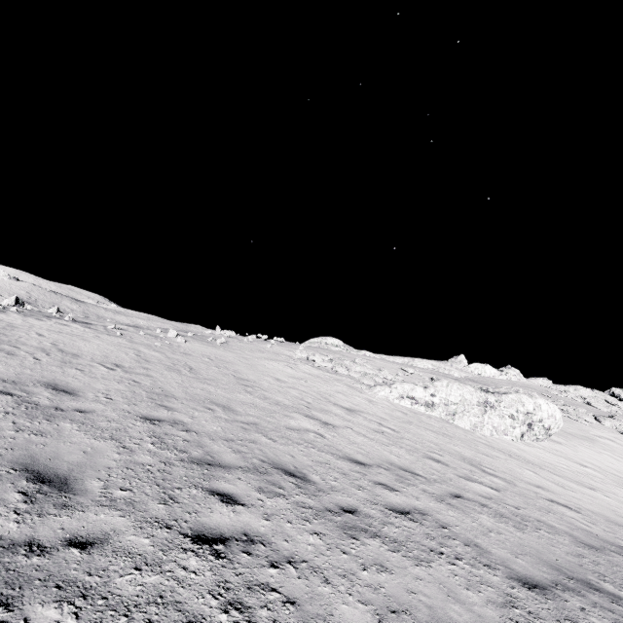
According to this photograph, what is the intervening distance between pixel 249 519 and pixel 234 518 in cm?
24

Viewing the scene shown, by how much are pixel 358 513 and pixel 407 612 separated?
82.7 inches

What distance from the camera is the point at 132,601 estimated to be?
283cm

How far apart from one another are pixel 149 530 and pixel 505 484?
1129 cm

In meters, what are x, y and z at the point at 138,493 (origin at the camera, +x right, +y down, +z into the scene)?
(-2.45, 2.58, 4.43)

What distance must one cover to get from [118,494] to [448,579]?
4.85 metres

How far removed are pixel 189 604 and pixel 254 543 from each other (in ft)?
4.04

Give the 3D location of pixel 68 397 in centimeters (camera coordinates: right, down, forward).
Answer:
(-555, 197, 712)

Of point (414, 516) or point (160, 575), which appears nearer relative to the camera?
point (160, 575)

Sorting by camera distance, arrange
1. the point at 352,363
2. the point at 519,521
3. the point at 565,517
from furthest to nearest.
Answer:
the point at 352,363 > the point at 565,517 > the point at 519,521

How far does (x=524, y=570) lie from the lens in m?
5.46

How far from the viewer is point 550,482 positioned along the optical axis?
1242cm

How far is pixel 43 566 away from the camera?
2914 millimetres

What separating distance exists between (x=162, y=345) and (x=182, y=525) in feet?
46.6

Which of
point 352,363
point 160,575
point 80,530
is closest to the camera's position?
point 160,575

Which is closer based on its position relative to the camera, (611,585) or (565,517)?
(611,585)

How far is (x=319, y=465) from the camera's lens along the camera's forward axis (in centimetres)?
746

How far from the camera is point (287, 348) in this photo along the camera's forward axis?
85.1 feet

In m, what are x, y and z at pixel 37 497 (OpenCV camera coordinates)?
(-3.31, 2.25, 3.76)

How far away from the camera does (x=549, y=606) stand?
4.62 m

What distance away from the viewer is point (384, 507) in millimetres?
6320

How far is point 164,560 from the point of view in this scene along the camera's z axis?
133 inches
